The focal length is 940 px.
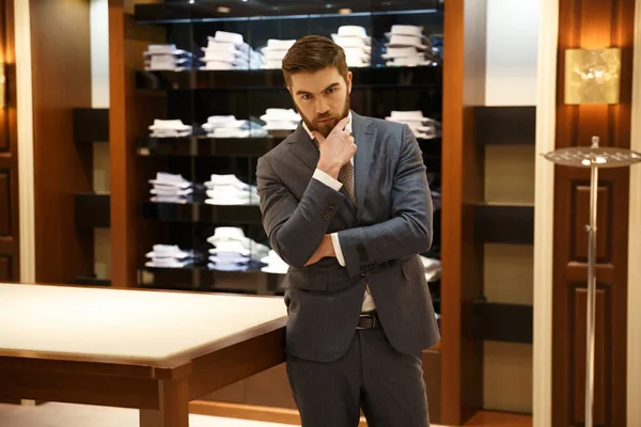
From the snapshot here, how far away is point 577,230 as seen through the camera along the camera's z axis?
4.73 meters

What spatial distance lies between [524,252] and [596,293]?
687 millimetres

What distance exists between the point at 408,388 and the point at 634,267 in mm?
2433

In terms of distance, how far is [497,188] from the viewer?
5410 mm

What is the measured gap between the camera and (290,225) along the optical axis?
2.52m

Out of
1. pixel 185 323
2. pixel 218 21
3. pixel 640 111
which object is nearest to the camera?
pixel 185 323

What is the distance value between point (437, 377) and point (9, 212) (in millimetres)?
2813

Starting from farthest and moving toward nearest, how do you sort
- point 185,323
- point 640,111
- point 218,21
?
point 218,21
point 640,111
point 185,323

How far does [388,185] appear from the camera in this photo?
264 cm

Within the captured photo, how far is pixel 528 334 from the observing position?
523 centimetres

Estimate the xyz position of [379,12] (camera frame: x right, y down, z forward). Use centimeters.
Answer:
(33, -112, 525)

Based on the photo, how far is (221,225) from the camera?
5.77 meters

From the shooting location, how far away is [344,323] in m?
2.55

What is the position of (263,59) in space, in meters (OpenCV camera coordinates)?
(-0.33, -0.90, 5.48)

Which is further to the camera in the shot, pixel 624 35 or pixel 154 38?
pixel 154 38

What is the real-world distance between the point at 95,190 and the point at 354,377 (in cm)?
411

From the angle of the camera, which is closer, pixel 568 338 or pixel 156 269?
pixel 568 338

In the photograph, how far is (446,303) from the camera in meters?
5.05

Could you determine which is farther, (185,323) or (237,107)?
(237,107)

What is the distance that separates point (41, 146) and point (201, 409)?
73.7 inches

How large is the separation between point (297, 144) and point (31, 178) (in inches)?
138

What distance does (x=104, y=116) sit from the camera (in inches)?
233

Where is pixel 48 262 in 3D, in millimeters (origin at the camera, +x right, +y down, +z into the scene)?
(-1706, 305, 5922)
